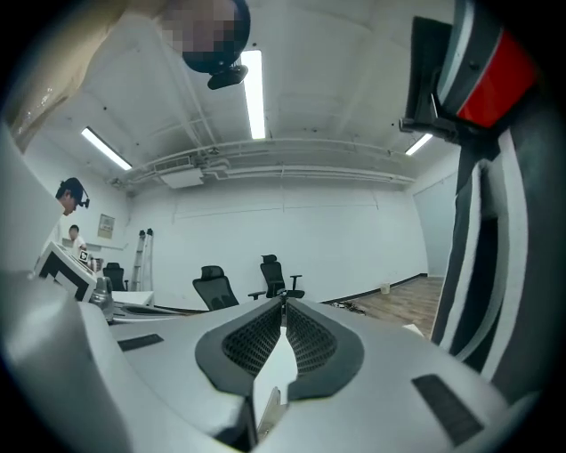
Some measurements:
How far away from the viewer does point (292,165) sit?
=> I'd say 97.9 in.
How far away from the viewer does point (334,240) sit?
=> I'd say 108.9 in.
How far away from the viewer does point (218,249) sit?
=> I'd say 99.5 in.
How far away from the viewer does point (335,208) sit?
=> I'd say 116.5 in.
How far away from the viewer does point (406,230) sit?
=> I'd say 117.5 in.
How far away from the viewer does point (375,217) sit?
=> I'd say 118.1 in.
